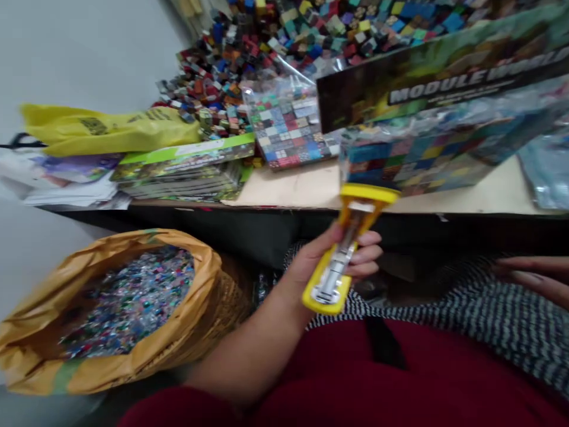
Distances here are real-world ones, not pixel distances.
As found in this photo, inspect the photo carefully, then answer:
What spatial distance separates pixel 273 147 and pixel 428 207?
29.6 cm

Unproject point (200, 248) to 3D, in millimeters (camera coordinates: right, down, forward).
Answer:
(-210, 117, 468)

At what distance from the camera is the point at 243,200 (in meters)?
0.37

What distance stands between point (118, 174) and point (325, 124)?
0.47 meters

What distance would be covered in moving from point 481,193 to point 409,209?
103 mm

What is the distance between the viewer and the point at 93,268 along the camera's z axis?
0.47m

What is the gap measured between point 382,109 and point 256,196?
0.843 feet

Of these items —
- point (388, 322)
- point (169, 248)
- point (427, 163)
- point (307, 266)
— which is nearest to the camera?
point (307, 266)

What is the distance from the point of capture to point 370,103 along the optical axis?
0.17 metres

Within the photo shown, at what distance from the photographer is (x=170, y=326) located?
14.26 inches

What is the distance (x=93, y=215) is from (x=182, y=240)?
63.3 centimetres

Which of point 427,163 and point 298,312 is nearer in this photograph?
point 298,312

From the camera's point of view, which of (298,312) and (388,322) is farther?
(388,322)

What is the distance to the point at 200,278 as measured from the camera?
1.327ft

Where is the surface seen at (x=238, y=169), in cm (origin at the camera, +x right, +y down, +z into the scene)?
(-10.2, -12.8, 42.0)

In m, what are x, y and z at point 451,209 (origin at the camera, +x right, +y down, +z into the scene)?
(0.246, -0.008, 0.275)

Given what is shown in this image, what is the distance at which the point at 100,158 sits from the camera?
0.46 meters

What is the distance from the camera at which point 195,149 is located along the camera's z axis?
0.41 meters

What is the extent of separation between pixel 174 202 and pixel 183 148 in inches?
6.30

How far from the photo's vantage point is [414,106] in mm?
168

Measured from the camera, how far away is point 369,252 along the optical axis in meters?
0.18

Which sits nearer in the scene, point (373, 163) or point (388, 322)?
point (373, 163)

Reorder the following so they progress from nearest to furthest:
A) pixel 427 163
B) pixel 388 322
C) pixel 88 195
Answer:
pixel 427 163
pixel 388 322
pixel 88 195
